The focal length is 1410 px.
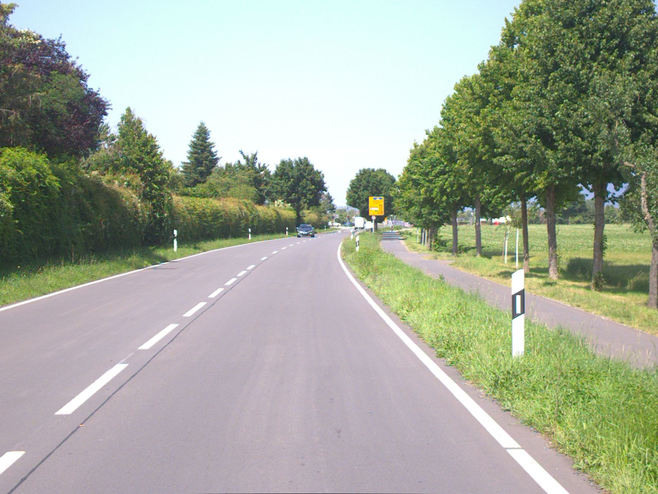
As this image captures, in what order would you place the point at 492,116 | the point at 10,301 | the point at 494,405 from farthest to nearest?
the point at 492,116, the point at 10,301, the point at 494,405

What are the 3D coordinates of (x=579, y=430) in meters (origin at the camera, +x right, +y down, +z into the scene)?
(1.72, 1.25, 9.73)

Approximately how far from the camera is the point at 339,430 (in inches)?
411

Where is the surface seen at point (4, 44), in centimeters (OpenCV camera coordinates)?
(-920, -570, 3981)

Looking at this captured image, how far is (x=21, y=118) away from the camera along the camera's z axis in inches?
1624

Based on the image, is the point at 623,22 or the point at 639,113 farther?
the point at 623,22

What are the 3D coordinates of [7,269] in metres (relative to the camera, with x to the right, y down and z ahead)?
(-7.71, 0.54, 33.67)

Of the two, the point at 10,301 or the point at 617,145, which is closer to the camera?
the point at 10,301

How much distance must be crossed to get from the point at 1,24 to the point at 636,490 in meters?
35.2

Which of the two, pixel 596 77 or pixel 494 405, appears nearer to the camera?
pixel 494 405

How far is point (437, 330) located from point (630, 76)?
27716mm

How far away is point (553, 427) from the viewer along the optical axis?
405 inches

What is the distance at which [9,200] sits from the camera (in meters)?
33.9

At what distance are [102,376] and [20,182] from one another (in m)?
23.3

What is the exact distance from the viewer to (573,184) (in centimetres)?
5590

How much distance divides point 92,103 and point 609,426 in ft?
131

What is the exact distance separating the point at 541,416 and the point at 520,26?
1792 inches

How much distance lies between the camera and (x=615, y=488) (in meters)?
8.10

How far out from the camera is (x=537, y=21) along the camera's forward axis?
5498 cm

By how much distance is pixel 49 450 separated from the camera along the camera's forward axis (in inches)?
373

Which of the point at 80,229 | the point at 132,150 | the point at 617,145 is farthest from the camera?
the point at 132,150

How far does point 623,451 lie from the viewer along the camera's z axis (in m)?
8.22

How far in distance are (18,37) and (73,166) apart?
4.38m
